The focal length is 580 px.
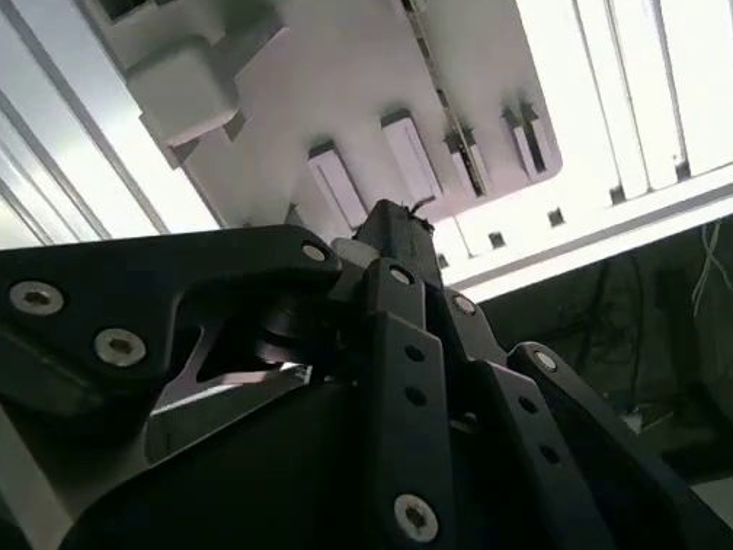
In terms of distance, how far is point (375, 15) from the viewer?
30.0 centimetres

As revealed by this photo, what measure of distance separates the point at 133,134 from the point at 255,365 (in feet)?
0.930

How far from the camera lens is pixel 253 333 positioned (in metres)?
0.108

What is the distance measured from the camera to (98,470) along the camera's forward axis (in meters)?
0.067

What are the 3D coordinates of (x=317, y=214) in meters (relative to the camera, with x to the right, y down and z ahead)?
(-0.031, -0.038, 0.363)

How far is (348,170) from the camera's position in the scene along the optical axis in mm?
346

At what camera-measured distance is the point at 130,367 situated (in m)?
0.069

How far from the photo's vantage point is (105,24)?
0.268m

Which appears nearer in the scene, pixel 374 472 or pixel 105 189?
pixel 374 472

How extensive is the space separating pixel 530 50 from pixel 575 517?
0.289 m

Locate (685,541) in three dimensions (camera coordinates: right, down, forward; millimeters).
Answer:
(47, 39, 85)

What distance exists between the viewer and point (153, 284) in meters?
0.084

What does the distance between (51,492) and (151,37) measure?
299mm

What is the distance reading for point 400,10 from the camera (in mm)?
281

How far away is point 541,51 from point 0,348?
1.041 feet

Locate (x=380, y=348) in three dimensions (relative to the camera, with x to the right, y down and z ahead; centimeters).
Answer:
(0.2, 1.1, 9.0)

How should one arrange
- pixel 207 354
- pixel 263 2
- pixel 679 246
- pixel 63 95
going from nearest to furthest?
pixel 207 354, pixel 263 2, pixel 63 95, pixel 679 246

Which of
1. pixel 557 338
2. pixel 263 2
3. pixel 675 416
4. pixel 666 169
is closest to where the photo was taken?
pixel 263 2

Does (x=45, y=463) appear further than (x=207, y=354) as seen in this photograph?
No

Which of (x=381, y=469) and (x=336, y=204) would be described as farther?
(x=336, y=204)

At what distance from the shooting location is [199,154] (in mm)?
344

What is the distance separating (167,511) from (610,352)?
153.1cm

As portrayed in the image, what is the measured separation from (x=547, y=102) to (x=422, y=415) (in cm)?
29.6
